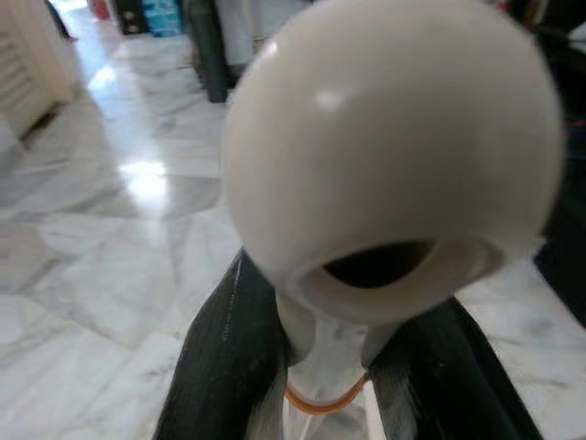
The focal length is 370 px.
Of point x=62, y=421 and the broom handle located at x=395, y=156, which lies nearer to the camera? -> the broom handle located at x=395, y=156
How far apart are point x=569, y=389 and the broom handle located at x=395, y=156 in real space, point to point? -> approximately 101.8 cm
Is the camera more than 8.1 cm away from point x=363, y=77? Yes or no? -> no
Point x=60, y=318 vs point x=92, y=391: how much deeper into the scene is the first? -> approximately 15.6 cm
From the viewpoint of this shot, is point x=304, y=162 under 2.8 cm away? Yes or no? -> no
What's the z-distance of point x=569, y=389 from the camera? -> approximately 79.9 cm
